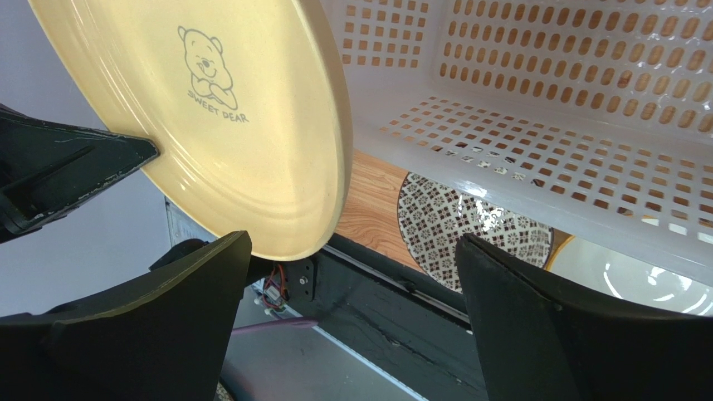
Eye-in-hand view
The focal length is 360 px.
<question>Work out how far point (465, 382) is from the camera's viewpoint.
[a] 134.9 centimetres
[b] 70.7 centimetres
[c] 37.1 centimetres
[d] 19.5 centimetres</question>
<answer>[c] 37.1 centimetres</answer>
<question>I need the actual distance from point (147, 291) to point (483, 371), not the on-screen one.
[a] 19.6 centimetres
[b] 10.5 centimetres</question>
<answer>[b] 10.5 centimetres</answer>
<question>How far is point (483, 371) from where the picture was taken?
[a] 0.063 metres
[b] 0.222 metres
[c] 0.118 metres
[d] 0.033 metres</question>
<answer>[c] 0.118 metres</answer>
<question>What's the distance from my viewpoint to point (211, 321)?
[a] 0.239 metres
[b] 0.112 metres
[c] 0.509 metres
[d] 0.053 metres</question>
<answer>[b] 0.112 metres</answer>
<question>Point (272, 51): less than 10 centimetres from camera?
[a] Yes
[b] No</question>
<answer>[b] No</answer>
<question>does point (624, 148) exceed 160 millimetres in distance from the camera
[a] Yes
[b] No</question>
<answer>[a] Yes</answer>
